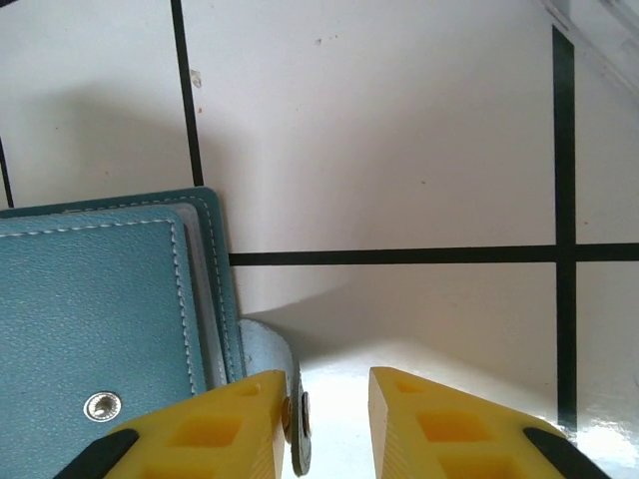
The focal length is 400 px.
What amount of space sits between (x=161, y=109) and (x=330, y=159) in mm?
60

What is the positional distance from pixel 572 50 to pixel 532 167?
25 mm

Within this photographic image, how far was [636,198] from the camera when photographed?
8.1 centimetres

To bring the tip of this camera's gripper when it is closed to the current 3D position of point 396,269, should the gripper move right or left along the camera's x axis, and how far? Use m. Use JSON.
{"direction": "right", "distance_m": 0.018}

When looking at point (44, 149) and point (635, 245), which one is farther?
point (44, 149)

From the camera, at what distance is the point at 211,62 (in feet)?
0.38

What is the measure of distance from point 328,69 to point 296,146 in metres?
0.02

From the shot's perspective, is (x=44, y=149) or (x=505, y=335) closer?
(x=505, y=335)

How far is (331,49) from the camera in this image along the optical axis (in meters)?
0.10

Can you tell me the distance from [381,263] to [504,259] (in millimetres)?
30

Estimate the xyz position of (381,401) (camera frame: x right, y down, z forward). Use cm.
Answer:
(1.2, 3.1, 7.6)

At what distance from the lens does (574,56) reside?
82 millimetres

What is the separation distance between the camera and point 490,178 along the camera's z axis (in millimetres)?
91

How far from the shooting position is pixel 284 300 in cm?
11.9

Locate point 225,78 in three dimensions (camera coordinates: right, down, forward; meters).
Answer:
(-0.027, -0.048, 0.114)

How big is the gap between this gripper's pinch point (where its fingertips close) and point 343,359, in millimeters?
22

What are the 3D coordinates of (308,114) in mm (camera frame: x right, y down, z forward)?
(-3, -35, 106)

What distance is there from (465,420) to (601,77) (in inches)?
2.91

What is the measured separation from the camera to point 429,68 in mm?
93

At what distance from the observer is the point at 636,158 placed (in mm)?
80

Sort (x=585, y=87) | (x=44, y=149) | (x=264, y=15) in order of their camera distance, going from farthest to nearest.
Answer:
(x=44, y=149)
(x=264, y=15)
(x=585, y=87)

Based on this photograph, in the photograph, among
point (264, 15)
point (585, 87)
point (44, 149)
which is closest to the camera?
point (585, 87)

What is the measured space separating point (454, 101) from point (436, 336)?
5.8 centimetres

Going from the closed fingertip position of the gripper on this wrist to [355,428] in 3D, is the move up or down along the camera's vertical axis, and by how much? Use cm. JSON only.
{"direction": "down", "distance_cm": 2.0}

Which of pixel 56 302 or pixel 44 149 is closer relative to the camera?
pixel 56 302

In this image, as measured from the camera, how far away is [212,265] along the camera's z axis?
11.6 cm

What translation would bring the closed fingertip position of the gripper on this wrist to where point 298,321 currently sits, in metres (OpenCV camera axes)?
(-0.008, -0.011, 0.025)
